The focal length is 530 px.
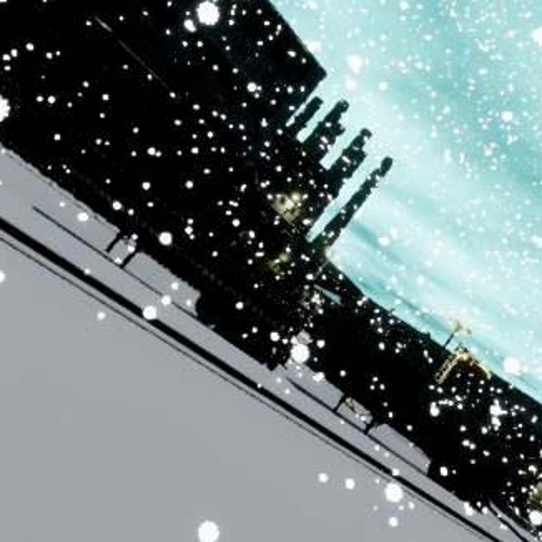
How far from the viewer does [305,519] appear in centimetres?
873

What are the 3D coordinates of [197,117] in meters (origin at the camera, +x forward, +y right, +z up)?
(29.31, -4.08, 8.71)

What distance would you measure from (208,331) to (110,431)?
31.2 ft

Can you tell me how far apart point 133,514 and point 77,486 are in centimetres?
64

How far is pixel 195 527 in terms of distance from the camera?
5.97 meters

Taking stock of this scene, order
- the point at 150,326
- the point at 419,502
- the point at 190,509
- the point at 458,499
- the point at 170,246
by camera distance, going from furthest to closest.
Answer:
the point at 458,499 → the point at 419,502 → the point at 170,246 → the point at 150,326 → the point at 190,509

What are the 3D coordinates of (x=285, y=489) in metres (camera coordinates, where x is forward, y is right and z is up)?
(9.31, 0.27, -3.62)

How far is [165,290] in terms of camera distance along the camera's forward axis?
20.3m

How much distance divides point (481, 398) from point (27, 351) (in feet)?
252

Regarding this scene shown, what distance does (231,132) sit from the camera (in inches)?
1264

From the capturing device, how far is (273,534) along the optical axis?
733 cm

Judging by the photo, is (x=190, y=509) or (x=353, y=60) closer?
(x=353, y=60)

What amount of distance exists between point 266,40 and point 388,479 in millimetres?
24902

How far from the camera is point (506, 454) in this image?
1120 inches

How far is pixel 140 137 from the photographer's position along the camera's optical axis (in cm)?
2489

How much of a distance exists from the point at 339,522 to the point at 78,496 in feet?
20.6

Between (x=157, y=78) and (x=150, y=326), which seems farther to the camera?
(x=157, y=78)

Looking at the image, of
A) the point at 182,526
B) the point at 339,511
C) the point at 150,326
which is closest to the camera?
the point at 182,526

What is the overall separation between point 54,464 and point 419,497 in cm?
1657

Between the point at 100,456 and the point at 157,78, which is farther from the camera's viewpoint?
the point at 157,78

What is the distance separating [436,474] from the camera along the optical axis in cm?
2972

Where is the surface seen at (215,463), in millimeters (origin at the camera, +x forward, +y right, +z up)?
(8035, -780, -2727)

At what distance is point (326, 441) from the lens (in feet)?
51.5
